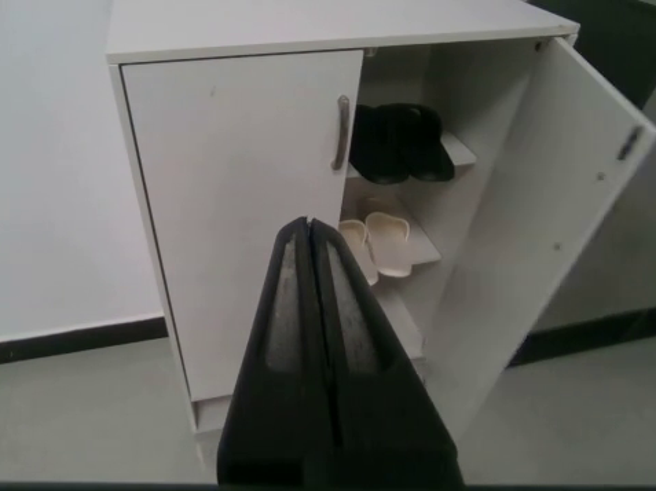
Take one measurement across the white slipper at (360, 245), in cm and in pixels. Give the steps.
Real size ~ 13.1 cm
Edges: (347, 221), (378, 275)
Apparent size = sqrt((378 - 347)**2 + (275 - 221)**2) = 62 px
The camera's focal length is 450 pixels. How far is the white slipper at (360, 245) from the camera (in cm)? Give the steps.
Distance from the camera = focal length * real size / apparent size = 450 * 13.1 / 62 = 95.1 cm
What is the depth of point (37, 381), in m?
1.16
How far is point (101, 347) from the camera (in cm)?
122.4
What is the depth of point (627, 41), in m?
0.70
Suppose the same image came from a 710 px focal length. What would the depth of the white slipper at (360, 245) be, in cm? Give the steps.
Distance from the camera = focal length * real size / apparent size = 710 * 13.1 / 62 = 150.0 cm
